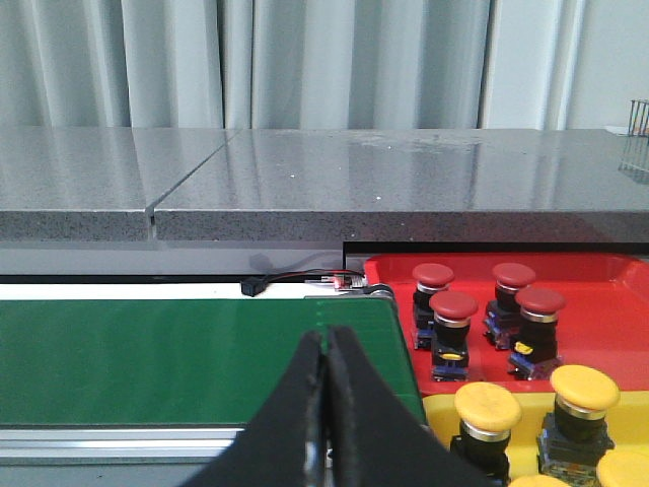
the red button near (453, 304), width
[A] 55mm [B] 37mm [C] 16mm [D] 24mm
[B] 37mm
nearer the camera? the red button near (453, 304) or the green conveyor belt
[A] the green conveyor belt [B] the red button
[A] the green conveyor belt
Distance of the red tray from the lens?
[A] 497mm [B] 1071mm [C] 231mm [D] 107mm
[A] 497mm
